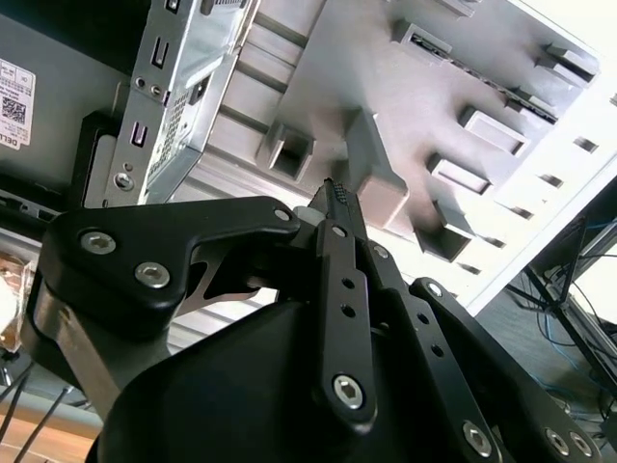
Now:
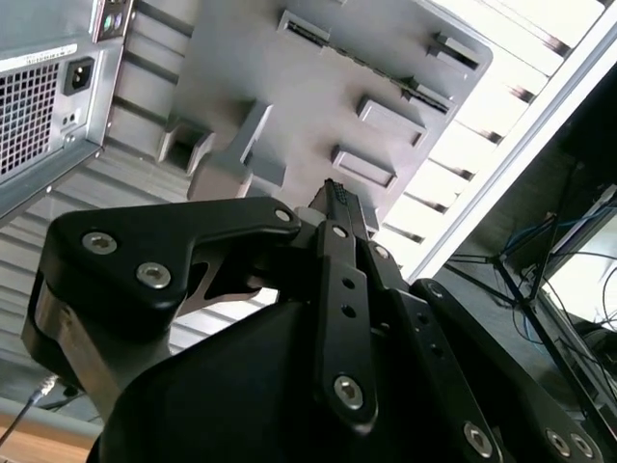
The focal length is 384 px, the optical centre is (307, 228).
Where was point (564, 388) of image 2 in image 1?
[583, 389]
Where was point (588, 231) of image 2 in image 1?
[614, 234]
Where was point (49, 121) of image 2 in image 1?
[176, 130]
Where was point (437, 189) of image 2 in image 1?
[525, 196]
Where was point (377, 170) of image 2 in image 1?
[473, 177]
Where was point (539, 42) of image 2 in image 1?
out of view
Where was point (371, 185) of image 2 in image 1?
[465, 192]
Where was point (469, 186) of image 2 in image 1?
[557, 193]
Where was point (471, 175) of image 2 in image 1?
[561, 182]
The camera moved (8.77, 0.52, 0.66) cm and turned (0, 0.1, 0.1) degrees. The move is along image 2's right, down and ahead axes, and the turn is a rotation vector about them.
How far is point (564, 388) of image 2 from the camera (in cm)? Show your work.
In image 1: (583, 389)
Lens distortion: small
Corrected for the turn = (583, 389) rotated by (0, -0.1, -0.1) degrees = (582, 388)
Disparity in x = 582 - 564 = 18 px
Pixels from centre = 582 - 307 = 275 px
Depth = (focal length · move right - pixels from centre · move ahead) / disparity = (384 · 8.77 - 275 · 0.66) / 18 = (3367.68 - 181.5) / 18 = 3186.18 / 18 = 177.0 cm
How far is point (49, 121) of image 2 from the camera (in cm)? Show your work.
In image 1: (176, 130)
Lens distortion: small
Corrected for the turn = (176, 130) rotated by (0, -0.1, -0.1) degrees = (175, 130)
Disparity in x = 175 - 49 = 126 px
Pixels from centre = 175 - 307 = -132 px
Depth = (focal length · move right - pixels from centre · move ahead) / disparity = (384 · 8.77 - (-132) · 0.66) / 126 = (3367.68 - (-87.12)) / 126 = 3454.8 / 126 = 27.4 cm
